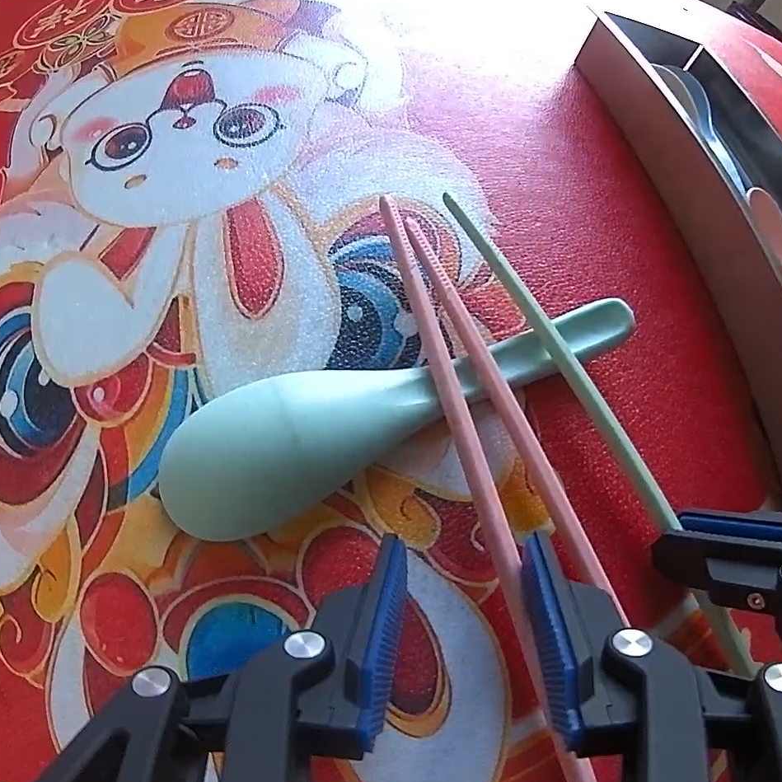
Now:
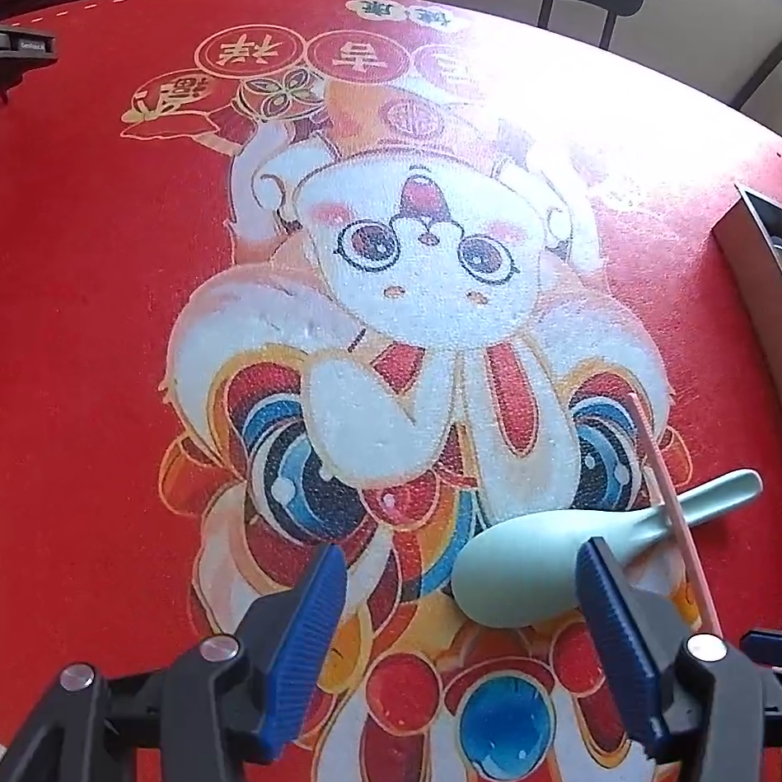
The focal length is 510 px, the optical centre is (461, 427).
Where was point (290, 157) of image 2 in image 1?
[69, 94]
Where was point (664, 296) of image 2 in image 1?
[492, 124]
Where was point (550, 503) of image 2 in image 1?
[292, 369]
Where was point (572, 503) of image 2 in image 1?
[325, 366]
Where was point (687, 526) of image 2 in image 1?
[506, 382]
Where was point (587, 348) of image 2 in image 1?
[363, 187]
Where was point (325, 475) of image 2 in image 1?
[43, 380]
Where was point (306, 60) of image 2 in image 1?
[111, 7]
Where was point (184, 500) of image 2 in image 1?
out of view
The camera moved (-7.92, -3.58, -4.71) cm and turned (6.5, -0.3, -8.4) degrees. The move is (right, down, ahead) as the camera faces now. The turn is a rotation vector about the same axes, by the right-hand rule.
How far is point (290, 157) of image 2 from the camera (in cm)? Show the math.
Same point in image 1: (69, 94)
Lens distortion: too large to triangulate
Depth: about 21.3 cm
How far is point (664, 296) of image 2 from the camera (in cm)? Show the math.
Same point in image 1: (492, 124)
Lens distortion: too large to triangulate
Depth: about 25.8 cm
